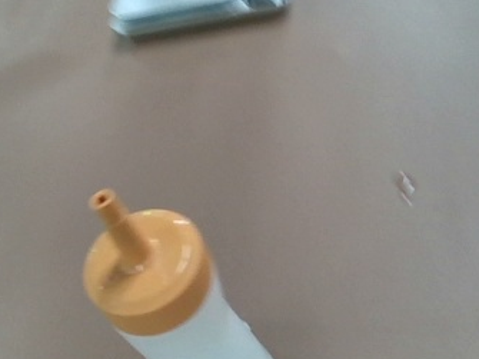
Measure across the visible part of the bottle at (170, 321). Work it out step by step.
Actual size ~ 4.6 cm
Edges: (131, 344), (222, 292)
Size in the image = sqrt((222 - 131)**2 + (344 - 292)**2) = 105 px
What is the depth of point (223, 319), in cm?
25.7
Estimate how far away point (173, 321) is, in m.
0.224
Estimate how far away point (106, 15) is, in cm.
69.6
